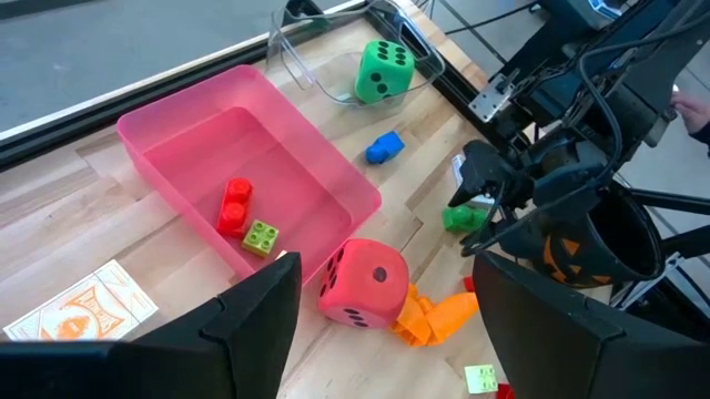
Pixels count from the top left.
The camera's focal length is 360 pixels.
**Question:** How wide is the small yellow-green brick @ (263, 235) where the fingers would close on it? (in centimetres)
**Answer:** Best guess: 3.3 centimetres.

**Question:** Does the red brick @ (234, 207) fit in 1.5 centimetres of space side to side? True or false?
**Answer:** false

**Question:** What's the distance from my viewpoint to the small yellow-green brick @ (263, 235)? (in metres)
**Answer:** About 0.415 metres from the camera.

